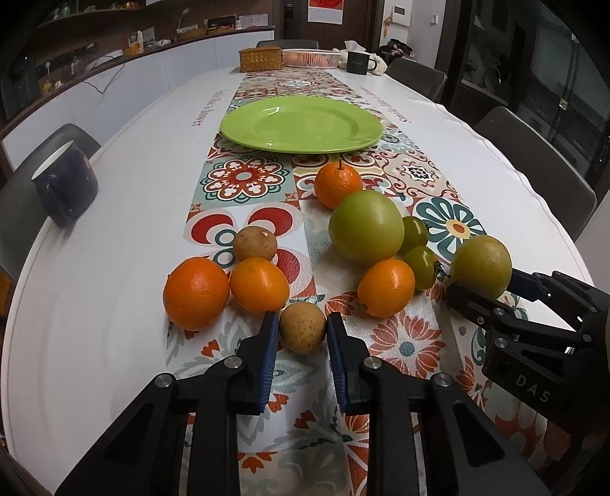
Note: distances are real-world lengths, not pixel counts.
Point [451, 160] lies at a distance from point [451, 216] of about 15 cm.
Point [330, 144] lies at a distance from point [474, 293] of about 22 cm.
Point [145, 160] lies at a distance from point [451, 331] of about 40 cm.
